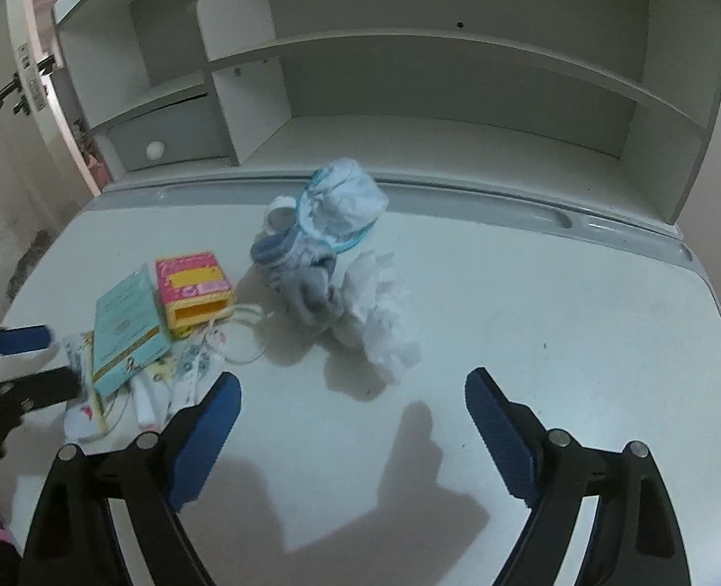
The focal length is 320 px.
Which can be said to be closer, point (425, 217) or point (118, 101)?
point (425, 217)

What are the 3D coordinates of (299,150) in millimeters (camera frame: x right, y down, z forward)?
(-66, -154, 311)

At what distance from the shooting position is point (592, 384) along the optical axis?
0.436 ft

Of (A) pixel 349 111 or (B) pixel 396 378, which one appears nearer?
(B) pixel 396 378

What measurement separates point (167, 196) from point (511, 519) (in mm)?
399

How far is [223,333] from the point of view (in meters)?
0.174

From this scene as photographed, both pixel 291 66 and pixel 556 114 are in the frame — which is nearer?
pixel 556 114

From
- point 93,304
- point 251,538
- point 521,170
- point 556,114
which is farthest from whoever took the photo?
point 556,114

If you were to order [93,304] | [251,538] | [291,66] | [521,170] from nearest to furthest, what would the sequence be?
1. [251,538]
2. [93,304]
3. [521,170]
4. [291,66]

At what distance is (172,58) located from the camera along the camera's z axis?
1.045 ft

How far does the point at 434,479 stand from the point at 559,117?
1.353 feet

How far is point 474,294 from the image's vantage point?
17.8 cm

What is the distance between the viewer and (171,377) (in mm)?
137

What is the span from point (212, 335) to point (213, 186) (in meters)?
0.187

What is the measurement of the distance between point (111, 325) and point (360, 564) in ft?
0.650

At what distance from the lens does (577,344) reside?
0.149m

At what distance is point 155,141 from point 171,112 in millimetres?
58

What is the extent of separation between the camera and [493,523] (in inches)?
3.95

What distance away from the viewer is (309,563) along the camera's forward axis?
0.315ft

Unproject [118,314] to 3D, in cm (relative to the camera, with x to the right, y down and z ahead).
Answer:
(-16.3, 1.4, 16.6)

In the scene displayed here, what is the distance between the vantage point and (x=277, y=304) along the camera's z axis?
0.603ft

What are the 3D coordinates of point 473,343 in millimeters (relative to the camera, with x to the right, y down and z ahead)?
(60, 27, 158)

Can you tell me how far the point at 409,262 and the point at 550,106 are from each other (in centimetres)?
30.9
